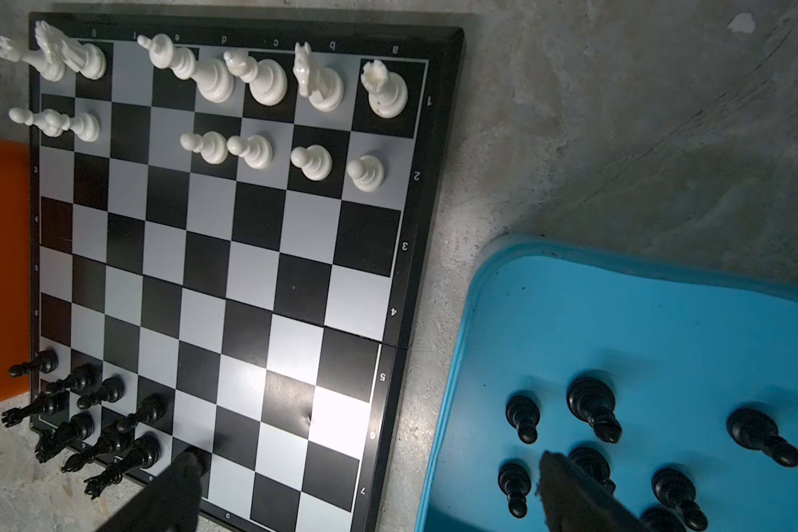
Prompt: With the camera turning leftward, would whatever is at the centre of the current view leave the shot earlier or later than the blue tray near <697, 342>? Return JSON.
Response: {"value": "later"}

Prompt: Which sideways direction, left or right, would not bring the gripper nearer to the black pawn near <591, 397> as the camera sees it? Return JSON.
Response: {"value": "left"}

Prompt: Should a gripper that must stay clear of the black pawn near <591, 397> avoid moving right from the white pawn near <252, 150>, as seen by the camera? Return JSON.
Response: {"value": "yes"}

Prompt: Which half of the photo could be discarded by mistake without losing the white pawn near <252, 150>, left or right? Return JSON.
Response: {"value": "right"}

